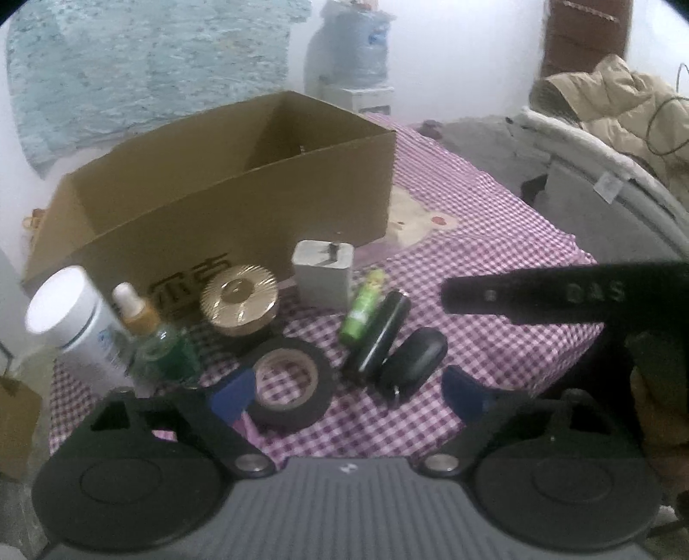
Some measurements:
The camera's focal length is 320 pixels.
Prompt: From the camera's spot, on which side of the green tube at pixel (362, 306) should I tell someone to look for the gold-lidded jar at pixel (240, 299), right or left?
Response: left

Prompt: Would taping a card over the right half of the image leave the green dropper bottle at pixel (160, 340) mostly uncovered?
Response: yes

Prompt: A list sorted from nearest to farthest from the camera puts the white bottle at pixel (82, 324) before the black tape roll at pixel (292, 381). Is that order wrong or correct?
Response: correct

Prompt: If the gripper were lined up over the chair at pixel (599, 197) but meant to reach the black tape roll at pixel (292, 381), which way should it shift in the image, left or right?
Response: left

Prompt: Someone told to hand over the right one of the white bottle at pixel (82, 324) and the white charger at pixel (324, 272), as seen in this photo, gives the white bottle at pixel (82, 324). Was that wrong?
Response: yes

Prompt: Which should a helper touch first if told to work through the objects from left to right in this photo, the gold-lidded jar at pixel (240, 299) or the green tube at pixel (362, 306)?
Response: the gold-lidded jar

